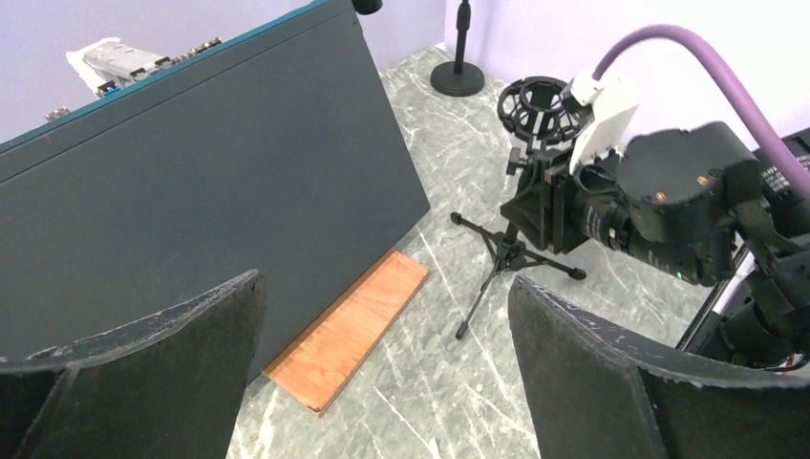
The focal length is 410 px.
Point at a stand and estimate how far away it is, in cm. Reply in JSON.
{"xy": [457, 76], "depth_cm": 82.4}
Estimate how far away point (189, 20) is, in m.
0.568
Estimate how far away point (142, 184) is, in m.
0.336
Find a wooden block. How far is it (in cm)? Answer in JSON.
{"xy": [313, 368], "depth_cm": 46.1}
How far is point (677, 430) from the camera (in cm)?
6.1
